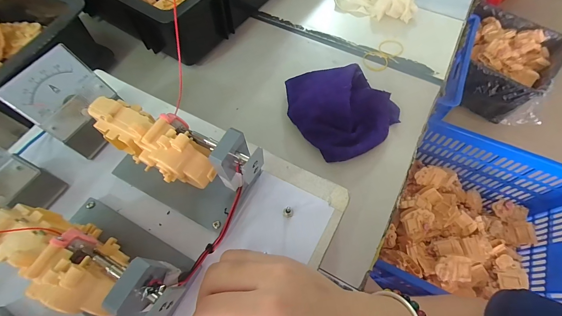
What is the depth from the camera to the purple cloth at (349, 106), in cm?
34.4
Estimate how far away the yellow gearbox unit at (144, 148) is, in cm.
20.3
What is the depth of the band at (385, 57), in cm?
41.4
